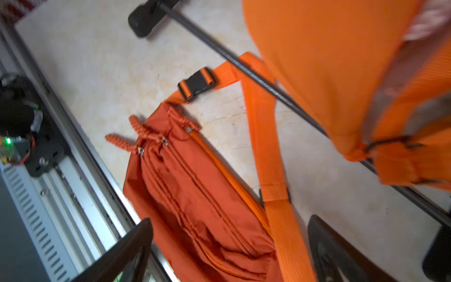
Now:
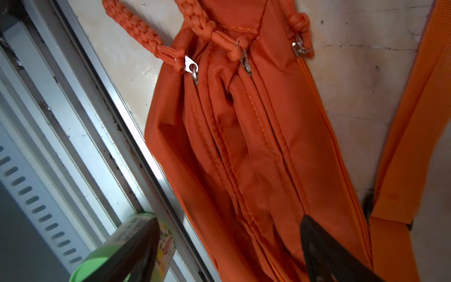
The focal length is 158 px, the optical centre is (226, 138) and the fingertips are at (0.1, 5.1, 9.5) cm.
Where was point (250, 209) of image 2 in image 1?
[191, 221]
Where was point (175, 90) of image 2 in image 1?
[136, 163]
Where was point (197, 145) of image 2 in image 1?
[150, 187]
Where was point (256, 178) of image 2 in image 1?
[189, 198]
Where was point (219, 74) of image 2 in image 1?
[152, 150]
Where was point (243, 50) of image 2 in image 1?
[162, 137]
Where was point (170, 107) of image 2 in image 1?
[133, 171]
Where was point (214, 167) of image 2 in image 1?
[161, 197]
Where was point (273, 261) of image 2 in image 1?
[207, 250]
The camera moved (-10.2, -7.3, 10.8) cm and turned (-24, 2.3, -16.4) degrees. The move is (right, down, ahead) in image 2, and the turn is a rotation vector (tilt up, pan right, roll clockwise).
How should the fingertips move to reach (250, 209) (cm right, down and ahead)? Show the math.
Same point in image 1: (191, 221)
Lens distortion: small
Without the rotation = (191, 221) rotated by (24, -2.3, 16.4) degrees = (177, 137)
Disparity in x = 177 - 250 = -73 px
Pixels from centre = 177 - 226 = -49 px
Depth = (focal length * move right - pixels from centre * move ahead) / disparity = (158 * (-10.2) - (-49) * 10.8) / (-73) = (-1611.6 - (-529.2)) / (-73) = -1082.4 / (-73) = 14.8 cm
Right of the camera ~ 2.3 cm
Down from the camera ~ 6.2 cm
From the fingertips = (right, down, depth) - fingertips = (2.3, 6.2, 14.8) - (0.1, 5.1, 9.5) = (2.2, 1.1, 5.3) cm
Would the fingertips close on that exact spot? no
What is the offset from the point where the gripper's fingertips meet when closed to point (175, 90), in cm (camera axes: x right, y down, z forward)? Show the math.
Same point in image 1: (136, 163)
Lens distortion: small
Without the rotation = (136, 163) rotated by (24, -2.3, 16.4) degrees = (128, 66)
Disparity in x = 128 - 175 = -47 px
Pixels from centre = 128 - 226 = -98 px
Depth = (focal length * move right - pixels from centre * move ahead) / disparity = (158 * (-10.2) - (-98) * 10.8) / (-47) = (-1611.6 - (-1058.4)) / (-47) = -553.2 / (-47) = 11.8 cm
Right of the camera ~ -3.8 cm
Down from the camera ~ -3.3 cm
From the fingertips = (right, down, depth) - fingertips = (-3.8, -3.3, 11.8) - (0.1, 5.1, 9.5) = (-3.9, -8.4, 2.3) cm
Would the fingertips close on that exact spot? no
